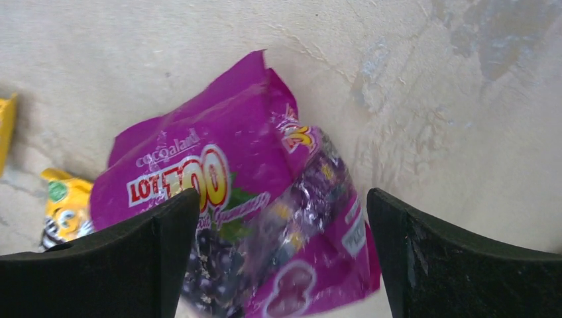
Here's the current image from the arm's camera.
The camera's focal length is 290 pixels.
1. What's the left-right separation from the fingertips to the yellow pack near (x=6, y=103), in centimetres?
Left: 17.6 centimetres.
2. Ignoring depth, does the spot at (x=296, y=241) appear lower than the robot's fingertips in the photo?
Yes.
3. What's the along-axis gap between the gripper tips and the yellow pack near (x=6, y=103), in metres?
0.062 metres.
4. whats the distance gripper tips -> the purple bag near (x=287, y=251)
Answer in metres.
0.036 metres.
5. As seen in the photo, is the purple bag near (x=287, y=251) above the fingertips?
No.
